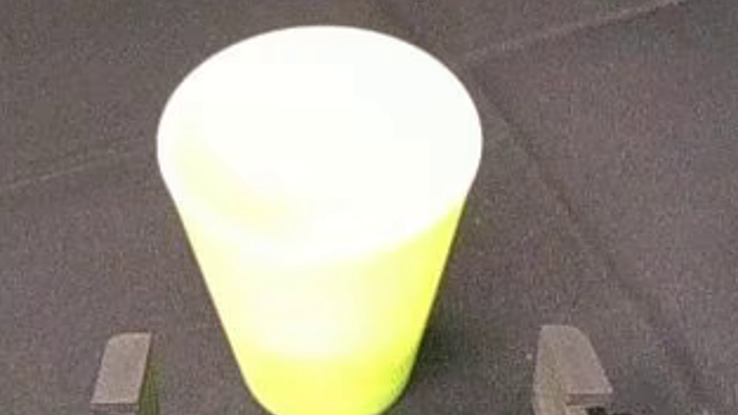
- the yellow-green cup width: 58 mm.
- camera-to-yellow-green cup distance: 213 mm.
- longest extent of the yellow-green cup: 82 mm.
